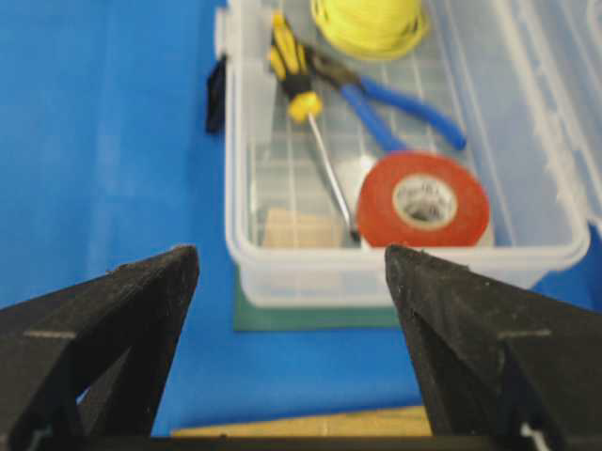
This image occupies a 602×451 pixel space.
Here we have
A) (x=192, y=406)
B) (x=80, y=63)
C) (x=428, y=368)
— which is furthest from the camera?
(x=80, y=63)

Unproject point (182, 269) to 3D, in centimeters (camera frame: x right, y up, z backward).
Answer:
(-2.7, -0.8, -14.2)

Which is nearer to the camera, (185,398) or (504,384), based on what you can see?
(504,384)

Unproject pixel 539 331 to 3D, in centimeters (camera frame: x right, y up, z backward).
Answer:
(3.6, -1.4, -9.0)

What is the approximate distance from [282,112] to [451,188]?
0.464ft

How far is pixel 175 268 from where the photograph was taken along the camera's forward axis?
0.136m

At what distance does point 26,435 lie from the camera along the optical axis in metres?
0.078

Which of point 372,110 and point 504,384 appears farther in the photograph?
point 372,110

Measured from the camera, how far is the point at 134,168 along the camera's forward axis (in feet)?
1.329

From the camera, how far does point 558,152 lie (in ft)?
1.106

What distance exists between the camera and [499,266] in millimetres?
307

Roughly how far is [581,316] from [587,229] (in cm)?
24.1

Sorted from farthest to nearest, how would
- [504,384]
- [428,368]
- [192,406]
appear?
[192,406] > [428,368] > [504,384]

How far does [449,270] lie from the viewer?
126 millimetres

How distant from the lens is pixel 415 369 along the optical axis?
0.140 metres

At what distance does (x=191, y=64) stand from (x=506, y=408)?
0.409 meters

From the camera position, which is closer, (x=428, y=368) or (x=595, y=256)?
(x=428, y=368)

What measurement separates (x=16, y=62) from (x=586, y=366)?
1.527 feet

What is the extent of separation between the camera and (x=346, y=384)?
1.109ft

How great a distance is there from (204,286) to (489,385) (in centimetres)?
28.0

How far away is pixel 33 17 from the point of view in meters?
0.473

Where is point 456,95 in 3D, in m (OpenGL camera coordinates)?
(0.118, 0.103, -0.452)

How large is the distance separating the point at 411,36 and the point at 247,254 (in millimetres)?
270
